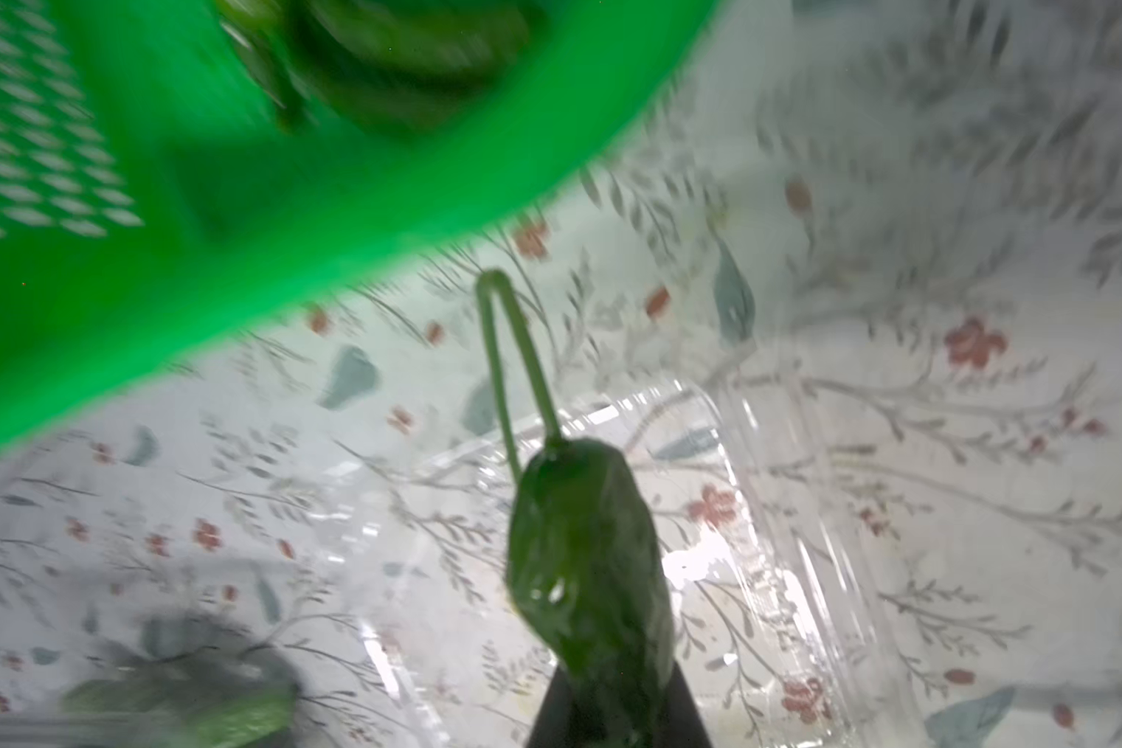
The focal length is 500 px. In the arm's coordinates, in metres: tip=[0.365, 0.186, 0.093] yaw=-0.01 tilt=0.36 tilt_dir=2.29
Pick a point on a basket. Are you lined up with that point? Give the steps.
Basket: at (142, 220)
Spot straight below the gripper: (628, 687)
Error right in the picture ≈ -0.205 m
Error up in the picture ≈ 0.095 m
Picture right, in the arm's axes = (cos(yaw), sin(yaw)) = (cos(-0.01), sin(-0.01)) = (1.000, -0.010)
Picture up, in the arm's axes = (-sin(yaw), cos(yaw)) = (0.010, 1.000)
Move = error right * picture right + error up * picture up = -0.205 * (1.000, -0.010) + 0.095 * (0.010, 1.000) = (-0.204, 0.097) m
Target = tip + move = (0.365, 0.186) + (-0.204, 0.097) = (0.161, 0.283) m
Length of the move = sqrt((-0.204)^2 + 0.097^2) = 0.226 m
Lined up (within 0.02 m)? 0.226 >= 0.02, so no
